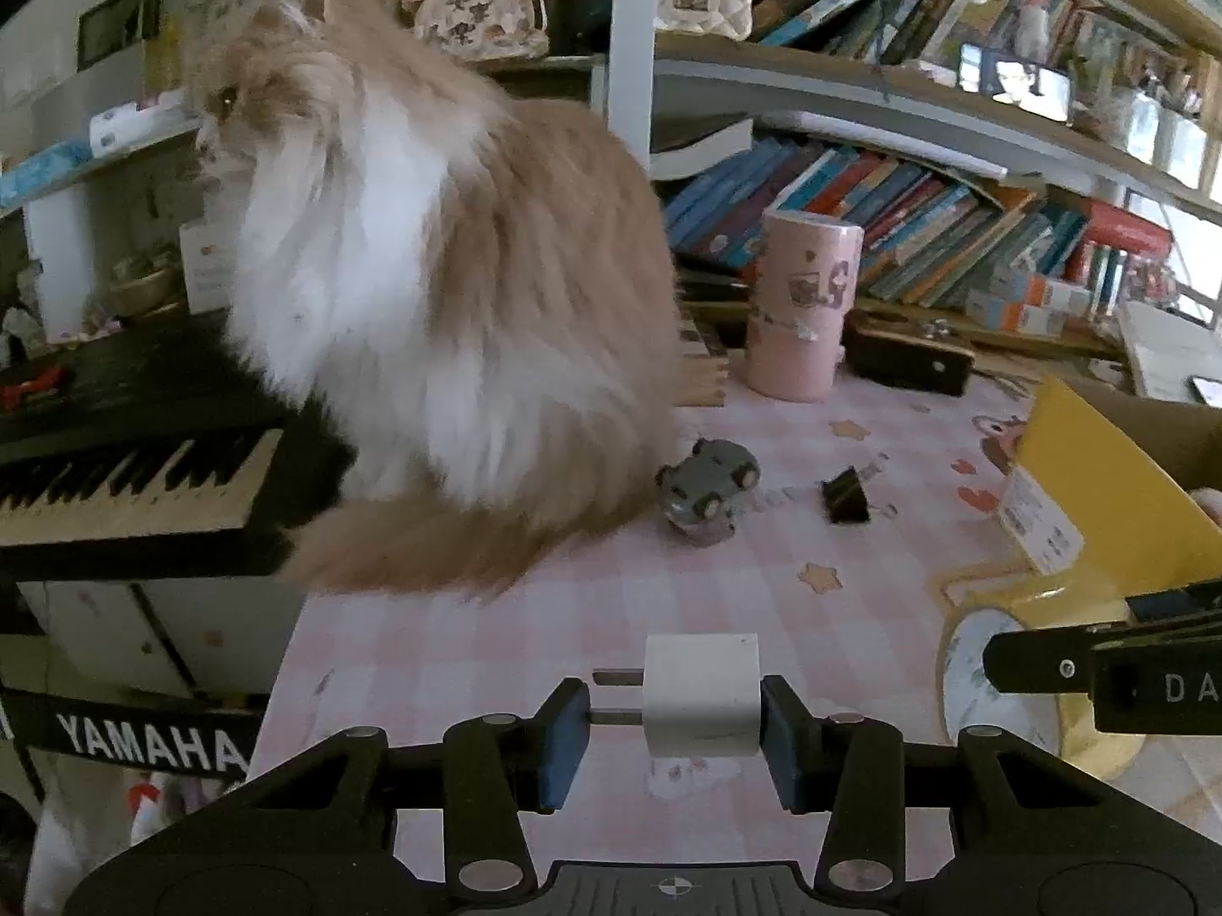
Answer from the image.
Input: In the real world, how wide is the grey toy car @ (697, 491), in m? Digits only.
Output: 0.047
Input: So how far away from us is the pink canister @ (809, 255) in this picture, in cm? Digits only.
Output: 48.1
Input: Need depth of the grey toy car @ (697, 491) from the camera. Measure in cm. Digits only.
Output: 36.2
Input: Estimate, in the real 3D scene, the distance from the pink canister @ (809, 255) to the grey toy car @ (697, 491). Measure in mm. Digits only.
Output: 259
